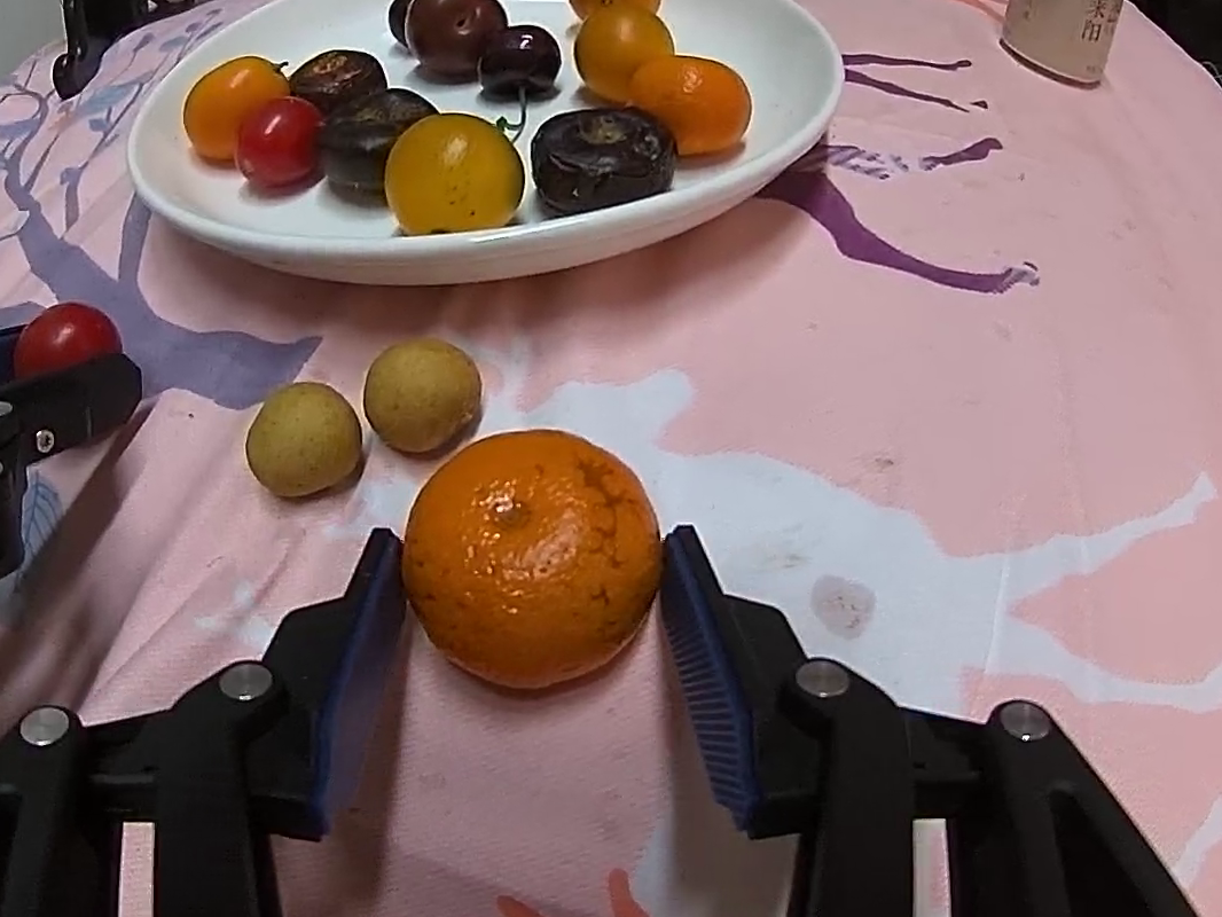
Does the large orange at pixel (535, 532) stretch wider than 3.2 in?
no
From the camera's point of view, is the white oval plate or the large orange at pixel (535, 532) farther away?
white oval plate
